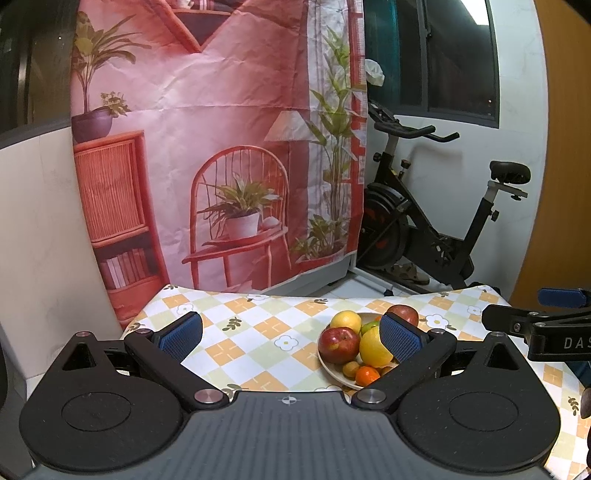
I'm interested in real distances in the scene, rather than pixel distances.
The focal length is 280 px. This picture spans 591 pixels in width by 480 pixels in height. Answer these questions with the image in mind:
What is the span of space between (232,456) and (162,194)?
827 mm

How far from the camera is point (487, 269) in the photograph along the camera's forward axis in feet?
4.14

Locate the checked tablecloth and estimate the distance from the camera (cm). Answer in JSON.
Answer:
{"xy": [258, 325], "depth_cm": 53.4}

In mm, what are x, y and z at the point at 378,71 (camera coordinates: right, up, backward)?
(580, 1170, -1457)

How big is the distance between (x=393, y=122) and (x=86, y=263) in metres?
1.55

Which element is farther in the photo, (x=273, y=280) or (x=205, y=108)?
(x=273, y=280)

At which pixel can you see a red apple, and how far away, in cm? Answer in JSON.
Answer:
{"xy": [338, 345], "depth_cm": 40.2}

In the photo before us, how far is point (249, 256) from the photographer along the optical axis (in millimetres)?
1047

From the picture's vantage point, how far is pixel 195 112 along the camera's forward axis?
72.6 centimetres

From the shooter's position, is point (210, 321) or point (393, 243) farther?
point (393, 243)

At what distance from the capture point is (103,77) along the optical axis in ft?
1.65

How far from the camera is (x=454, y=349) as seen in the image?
0.254ft

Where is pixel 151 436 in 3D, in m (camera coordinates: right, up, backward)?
(-0.028, -0.037, -0.041)

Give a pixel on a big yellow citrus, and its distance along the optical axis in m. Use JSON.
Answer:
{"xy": [373, 349], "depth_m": 0.379}

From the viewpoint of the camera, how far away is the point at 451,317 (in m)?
0.52

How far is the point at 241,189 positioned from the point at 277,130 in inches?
10.09

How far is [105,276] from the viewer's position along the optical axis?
0.69 metres

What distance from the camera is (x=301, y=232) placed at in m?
1.19

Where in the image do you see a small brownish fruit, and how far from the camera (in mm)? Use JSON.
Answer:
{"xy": [351, 369], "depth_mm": 395}

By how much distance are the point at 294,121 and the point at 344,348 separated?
86.5cm

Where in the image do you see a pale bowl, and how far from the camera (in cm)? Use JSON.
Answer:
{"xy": [327, 363], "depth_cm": 41.4}

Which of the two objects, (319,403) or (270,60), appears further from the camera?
(270,60)
